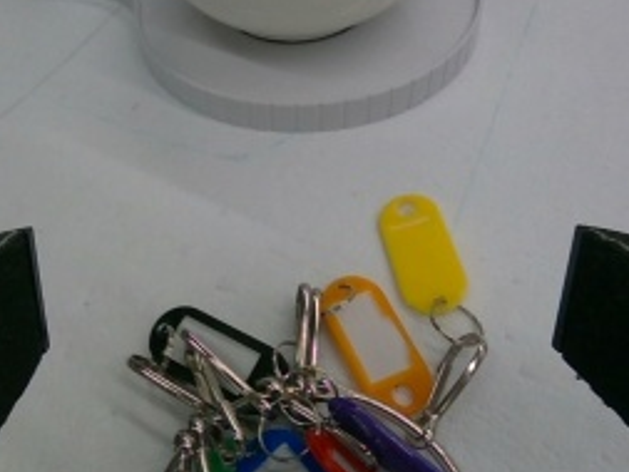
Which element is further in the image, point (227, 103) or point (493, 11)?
point (493, 11)

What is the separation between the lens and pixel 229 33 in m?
0.25

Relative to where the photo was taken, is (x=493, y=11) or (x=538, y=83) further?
(x=493, y=11)

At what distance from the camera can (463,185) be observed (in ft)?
0.70

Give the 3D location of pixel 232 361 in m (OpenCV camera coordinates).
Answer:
(-0.025, 0.038, 0.163)

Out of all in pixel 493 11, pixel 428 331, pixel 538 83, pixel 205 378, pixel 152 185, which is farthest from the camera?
pixel 493 11

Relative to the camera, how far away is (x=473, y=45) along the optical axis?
25.5 cm

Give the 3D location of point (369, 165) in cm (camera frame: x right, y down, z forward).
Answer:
(2.1, -2.8, 22.0)

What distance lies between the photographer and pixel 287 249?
0.20 meters

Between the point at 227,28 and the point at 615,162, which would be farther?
the point at 227,28

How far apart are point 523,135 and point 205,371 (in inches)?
6.21

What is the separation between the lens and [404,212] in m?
0.20

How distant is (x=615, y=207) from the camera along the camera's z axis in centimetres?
21.0

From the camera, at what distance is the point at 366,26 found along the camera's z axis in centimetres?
24.8

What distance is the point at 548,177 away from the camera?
0.22 metres

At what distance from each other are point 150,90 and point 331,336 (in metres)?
0.15

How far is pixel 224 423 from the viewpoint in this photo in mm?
148

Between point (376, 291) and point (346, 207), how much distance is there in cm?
3.9

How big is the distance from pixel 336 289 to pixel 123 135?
0.12m

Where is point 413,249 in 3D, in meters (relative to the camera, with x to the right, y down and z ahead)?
(0.034, 0.005, 0.195)

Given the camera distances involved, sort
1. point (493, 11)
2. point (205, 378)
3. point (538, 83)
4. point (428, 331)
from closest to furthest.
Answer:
point (205, 378), point (428, 331), point (538, 83), point (493, 11)

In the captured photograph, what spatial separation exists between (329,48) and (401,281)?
4.45 inches

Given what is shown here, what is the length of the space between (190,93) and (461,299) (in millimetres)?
139
